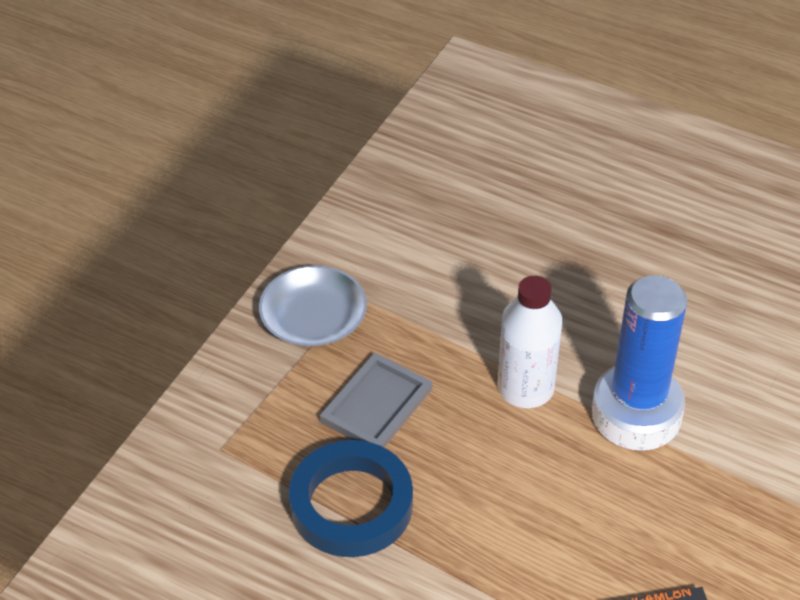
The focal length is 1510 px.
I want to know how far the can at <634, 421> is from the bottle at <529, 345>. My estimate is 0.12 meters.
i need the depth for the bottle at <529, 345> I'd estimate 1.38 meters.
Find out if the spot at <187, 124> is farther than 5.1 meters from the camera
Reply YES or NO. NO
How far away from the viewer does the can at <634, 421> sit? Around 1.40 meters.
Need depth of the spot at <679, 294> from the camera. 1.32 meters.
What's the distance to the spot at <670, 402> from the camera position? Looks like 1.41 meters.
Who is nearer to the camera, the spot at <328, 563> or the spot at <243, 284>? The closer one is the spot at <328, 563>.
